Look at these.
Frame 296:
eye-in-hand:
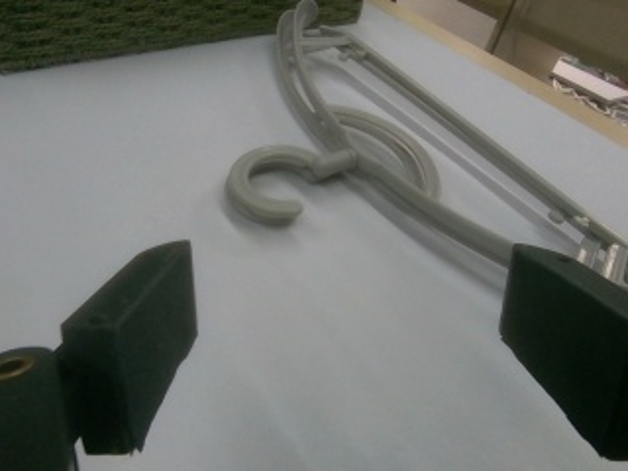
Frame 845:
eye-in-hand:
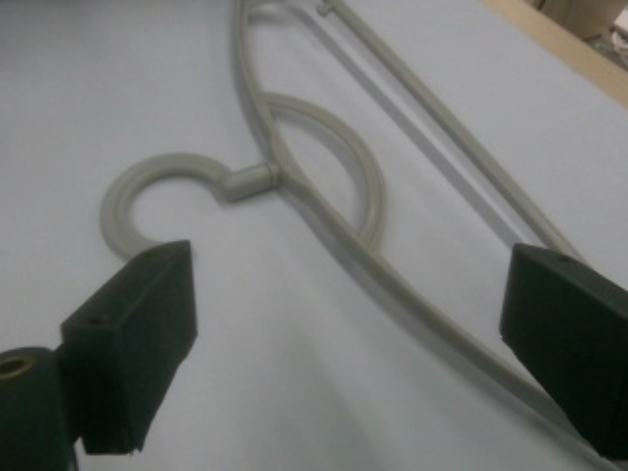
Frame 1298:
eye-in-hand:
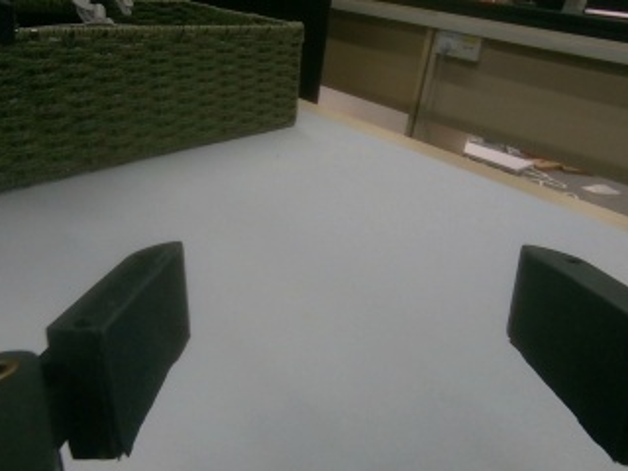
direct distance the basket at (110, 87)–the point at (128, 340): 36.5 centimeters
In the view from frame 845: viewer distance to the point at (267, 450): 14.7 centimeters
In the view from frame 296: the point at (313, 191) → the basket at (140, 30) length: 22.9 centimeters
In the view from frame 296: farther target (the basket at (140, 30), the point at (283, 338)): The basket at (140, 30)
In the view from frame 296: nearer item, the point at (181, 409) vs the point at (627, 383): The point at (627, 383)
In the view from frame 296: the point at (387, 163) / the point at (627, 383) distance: 25.6 centimeters
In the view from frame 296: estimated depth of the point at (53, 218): 23.7 centimeters
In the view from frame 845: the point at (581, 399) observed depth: 7.8 centimeters
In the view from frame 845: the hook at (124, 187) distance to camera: 20.1 centimeters
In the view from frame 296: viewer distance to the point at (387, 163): 31.3 centimeters
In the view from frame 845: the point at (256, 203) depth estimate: 21.0 centimeters
